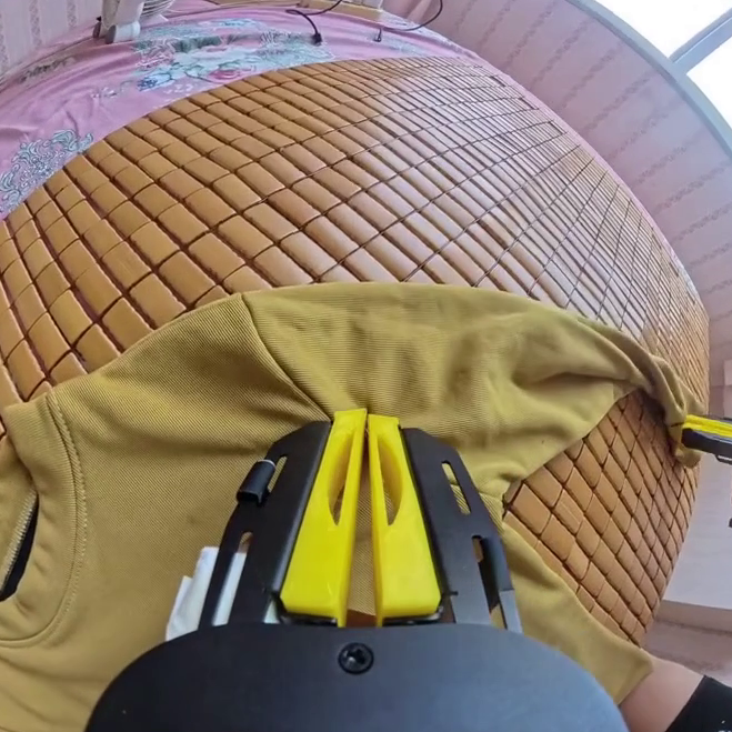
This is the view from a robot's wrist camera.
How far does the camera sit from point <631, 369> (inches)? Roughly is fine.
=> 11in.
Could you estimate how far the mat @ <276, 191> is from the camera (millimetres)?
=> 244mm.
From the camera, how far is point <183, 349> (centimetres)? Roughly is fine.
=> 16cm.
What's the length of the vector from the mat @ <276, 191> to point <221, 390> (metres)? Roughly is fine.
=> 0.18m.
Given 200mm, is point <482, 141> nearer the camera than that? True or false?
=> False.
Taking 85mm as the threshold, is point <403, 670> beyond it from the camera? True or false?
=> False.
